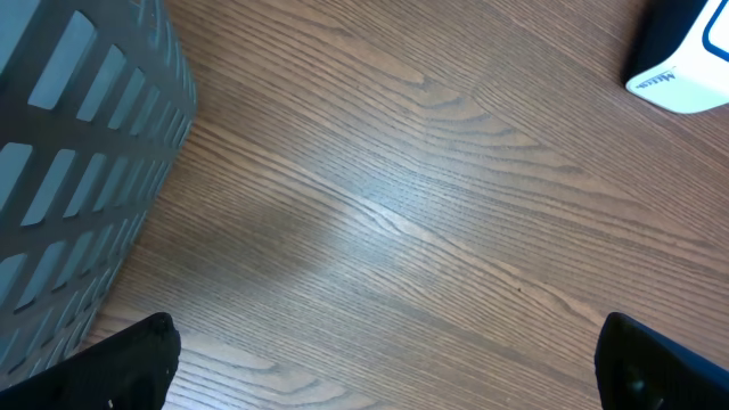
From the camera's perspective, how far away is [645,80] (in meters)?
0.349

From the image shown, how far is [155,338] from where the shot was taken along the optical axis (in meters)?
0.086

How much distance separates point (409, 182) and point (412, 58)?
111mm

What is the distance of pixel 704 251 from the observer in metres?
0.401

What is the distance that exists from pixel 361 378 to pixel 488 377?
0.125m

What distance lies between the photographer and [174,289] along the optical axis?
300 mm

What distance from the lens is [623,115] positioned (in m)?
0.374

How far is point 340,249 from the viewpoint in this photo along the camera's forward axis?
32.4cm

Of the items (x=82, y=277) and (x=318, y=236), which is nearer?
(x=82, y=277)

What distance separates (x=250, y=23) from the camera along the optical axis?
0.302 metres

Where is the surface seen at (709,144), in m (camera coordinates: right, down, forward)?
(0.371, -0.068, 0.396)

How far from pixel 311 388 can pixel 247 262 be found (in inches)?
4.95

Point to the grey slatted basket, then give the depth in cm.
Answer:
[68, 171], 13.1 cm

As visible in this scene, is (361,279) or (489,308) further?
(489,308)

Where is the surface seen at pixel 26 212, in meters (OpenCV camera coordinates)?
(-0.107, 0.002, 0.115)

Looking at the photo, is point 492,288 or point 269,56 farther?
point 492,288

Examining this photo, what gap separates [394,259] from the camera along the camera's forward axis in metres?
0.334

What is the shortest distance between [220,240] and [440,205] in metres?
0.193
